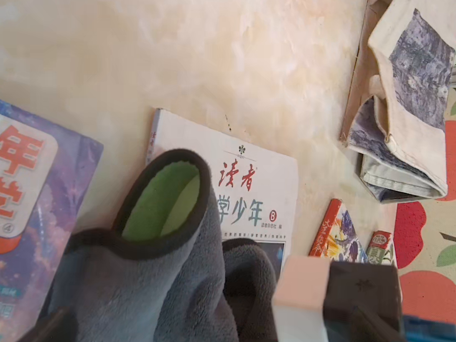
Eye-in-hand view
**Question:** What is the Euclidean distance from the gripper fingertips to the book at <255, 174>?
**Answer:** 18.4 cm.

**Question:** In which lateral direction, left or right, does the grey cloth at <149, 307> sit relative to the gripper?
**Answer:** Left.

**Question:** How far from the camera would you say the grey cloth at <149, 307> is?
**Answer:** 14.3 cm.

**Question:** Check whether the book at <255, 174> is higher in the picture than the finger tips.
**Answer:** Yes.

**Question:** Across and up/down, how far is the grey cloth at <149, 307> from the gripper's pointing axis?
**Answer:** 3.3 cm to the left / 4.1 cm down.

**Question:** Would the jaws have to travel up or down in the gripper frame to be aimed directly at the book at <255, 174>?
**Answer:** Down.

